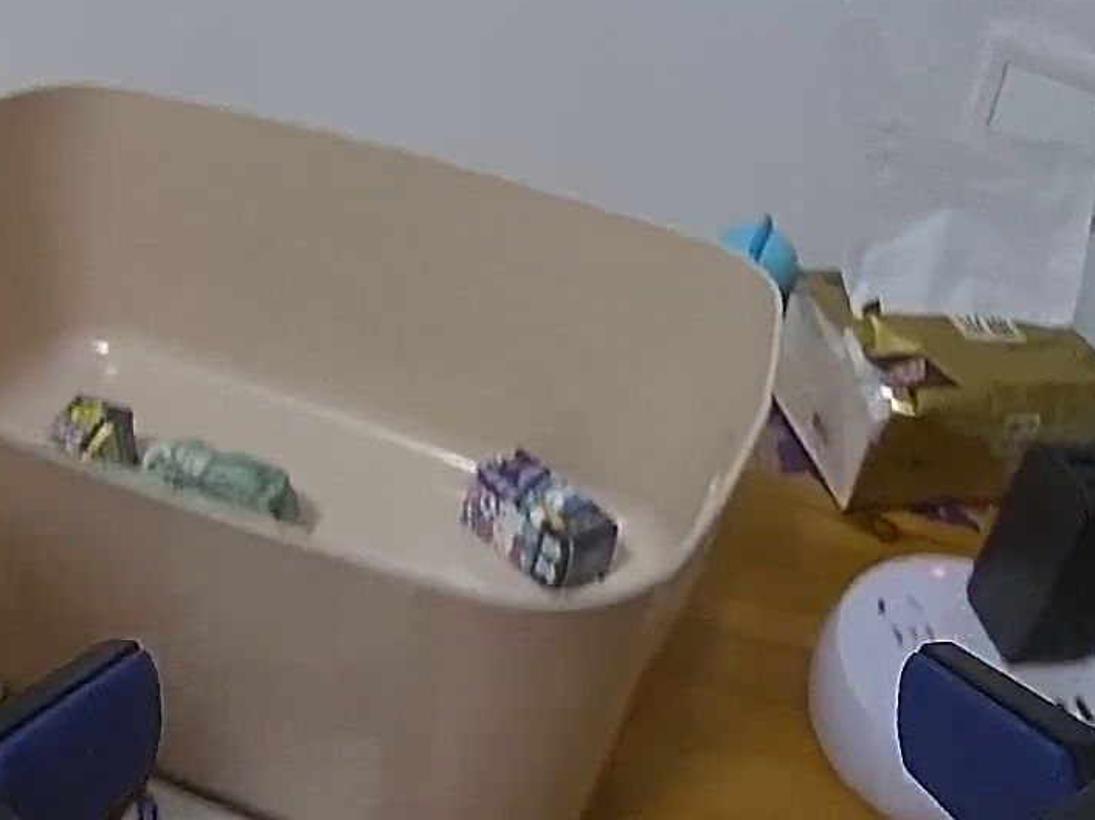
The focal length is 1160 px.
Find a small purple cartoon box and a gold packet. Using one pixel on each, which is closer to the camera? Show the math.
Small purple cartoon box: at (538, 513), depth ≈ 39.2 cm
Gold packet: at (973, 405), depth ≈ 44.7 cm
Comparison: 39.2 < 44.7
Closer to the camera: small purple cartoon box
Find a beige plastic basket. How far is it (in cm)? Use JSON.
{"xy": [402, 692], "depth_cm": 23.3}
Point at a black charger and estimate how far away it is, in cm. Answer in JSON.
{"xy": [1077, 551], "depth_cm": 32.5}
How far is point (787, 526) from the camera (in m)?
0.455
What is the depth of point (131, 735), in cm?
11.7
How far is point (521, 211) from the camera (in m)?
0.395
